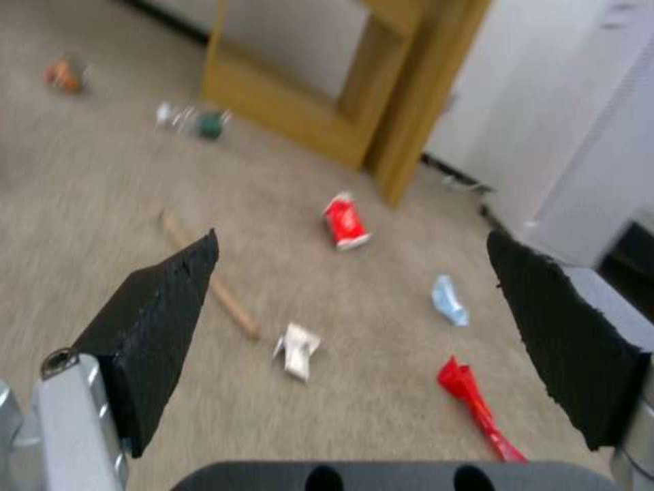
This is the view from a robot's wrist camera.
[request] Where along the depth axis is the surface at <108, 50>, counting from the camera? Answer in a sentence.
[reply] Seen from the camera, the surface at <108, 50> lies at a depth of 89.3 cm.
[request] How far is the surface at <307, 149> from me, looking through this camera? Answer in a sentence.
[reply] In this image, the depth of the surface at <307, 149> is roughly 112.1 cm.
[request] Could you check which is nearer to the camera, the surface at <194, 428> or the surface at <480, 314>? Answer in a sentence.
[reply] Of the surface at <194, 428> and the surface at <480, 314>, the lower depth value goes to the surface at <194, 428>.
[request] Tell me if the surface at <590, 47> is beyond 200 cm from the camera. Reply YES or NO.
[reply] NO
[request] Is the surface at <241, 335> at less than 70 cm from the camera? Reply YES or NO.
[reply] YES
